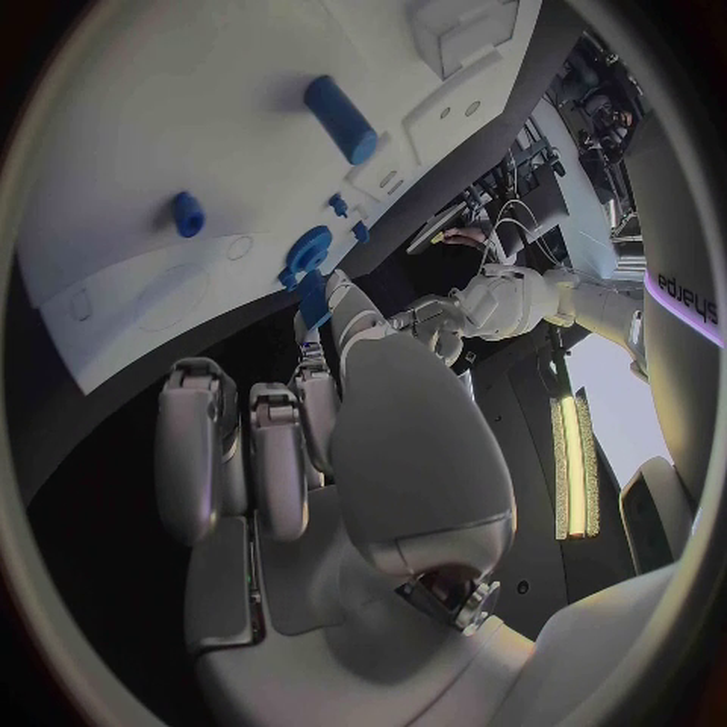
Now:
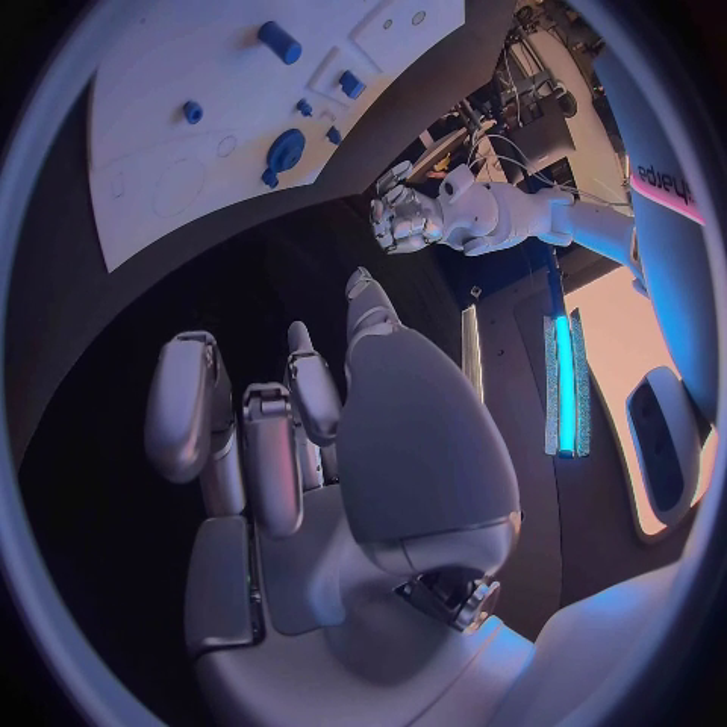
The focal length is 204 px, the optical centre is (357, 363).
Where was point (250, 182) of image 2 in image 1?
[264, 282]
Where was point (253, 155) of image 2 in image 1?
[271, 255]
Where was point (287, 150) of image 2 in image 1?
[312, 251]
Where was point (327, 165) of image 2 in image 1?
[344, 259]
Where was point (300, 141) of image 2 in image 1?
[327, 240]
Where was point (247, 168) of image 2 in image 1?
[263, 268]
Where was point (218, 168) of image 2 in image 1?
[227, 272]
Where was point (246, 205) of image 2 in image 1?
[256, 303]
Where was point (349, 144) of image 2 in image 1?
[369, 235]
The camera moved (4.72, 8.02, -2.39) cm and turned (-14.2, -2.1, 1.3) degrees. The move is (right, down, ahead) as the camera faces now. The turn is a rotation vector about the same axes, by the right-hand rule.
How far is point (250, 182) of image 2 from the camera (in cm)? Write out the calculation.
In image 1: (264, 282)
Lens distortion: too large to triangulate
Depth ≈ 22.3 cm
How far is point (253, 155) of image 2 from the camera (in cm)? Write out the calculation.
In image 1: (271, 255)
Lens distortion: too large to triangulate
Depth ≈ 18.5 cm
